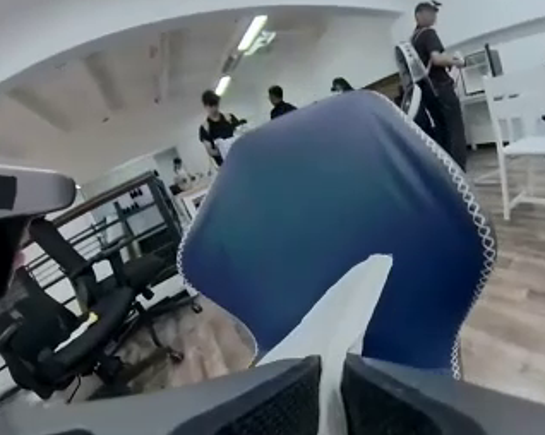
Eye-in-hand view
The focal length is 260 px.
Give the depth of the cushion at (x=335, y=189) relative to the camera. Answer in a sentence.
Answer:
The cushion at (x=335, y=189) appears at a camera distance of 1.0 feet.
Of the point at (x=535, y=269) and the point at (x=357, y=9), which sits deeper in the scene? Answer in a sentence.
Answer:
Of the point at (x=535, y=269) and the point at (x=357, y=9), the one sitting further away is the point at (x=357, y=9).
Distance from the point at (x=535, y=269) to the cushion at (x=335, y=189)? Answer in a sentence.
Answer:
The segment joining the cushion at (x=335, y=189) and the point at (x=535, y=269) has a length of 3.6 feet.
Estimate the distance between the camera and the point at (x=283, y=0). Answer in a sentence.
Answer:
The point at (x=283, y=0) is at a depth of 6.6 feet.
